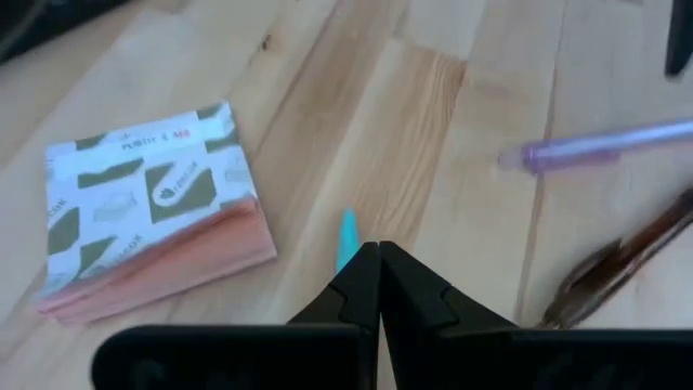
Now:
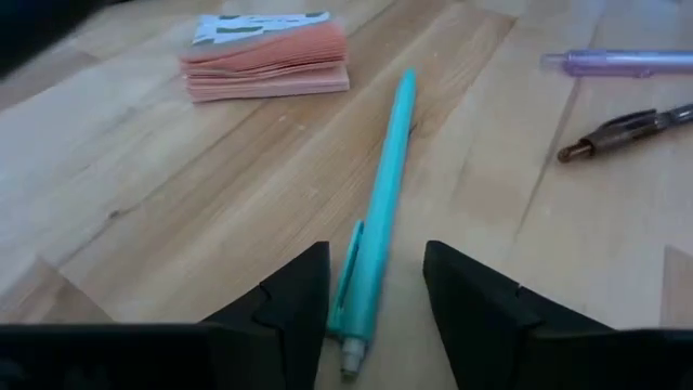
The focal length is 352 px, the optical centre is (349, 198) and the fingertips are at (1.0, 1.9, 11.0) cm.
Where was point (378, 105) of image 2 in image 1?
[319, 277]
